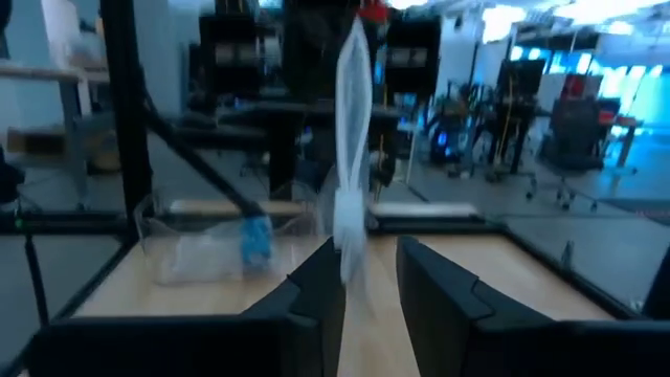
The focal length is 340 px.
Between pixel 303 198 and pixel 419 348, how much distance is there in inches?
29.21

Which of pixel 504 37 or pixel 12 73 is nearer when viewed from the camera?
pixel 12 73

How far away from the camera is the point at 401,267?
9.6 centimetres

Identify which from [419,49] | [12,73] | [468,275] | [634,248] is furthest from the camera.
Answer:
[634,248]

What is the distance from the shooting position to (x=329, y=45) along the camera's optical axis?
0.774 feet

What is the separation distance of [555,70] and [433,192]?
2.40 metres

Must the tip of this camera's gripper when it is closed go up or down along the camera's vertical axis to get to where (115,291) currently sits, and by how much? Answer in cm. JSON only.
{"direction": "down", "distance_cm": 12.0}

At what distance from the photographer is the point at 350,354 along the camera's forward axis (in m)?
0.38

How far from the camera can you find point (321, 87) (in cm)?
24.8

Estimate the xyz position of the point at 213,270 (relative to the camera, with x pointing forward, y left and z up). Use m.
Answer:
(0.511, 0.189, -0.122)

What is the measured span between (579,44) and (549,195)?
208.5 centimetres

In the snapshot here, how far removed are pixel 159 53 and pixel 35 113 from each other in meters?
1.69

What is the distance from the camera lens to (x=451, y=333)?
66 mm

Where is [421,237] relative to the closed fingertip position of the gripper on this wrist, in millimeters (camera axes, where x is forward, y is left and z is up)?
(591, -162, -78)

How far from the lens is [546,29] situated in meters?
4.46

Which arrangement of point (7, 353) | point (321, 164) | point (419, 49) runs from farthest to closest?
point (321, 164), point (7, 353), point (419, 49)

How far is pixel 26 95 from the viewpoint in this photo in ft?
10.04

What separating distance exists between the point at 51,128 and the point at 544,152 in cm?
507.6

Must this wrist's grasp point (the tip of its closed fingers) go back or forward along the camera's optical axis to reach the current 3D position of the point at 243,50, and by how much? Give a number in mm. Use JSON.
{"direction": "forward", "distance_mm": 143}

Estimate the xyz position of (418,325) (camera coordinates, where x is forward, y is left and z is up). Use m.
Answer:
(0.084, -0.020, -0.034)

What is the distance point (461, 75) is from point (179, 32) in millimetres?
3789

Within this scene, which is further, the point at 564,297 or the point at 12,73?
the point at 12,73

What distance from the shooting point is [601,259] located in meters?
2.61

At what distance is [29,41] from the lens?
113.37 inches

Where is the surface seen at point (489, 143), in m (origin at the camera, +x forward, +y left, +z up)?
(4.636, -2.079, 0.637)

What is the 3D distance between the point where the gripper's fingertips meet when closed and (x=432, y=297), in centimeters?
3.7

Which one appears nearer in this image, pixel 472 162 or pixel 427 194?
pixel 427 194
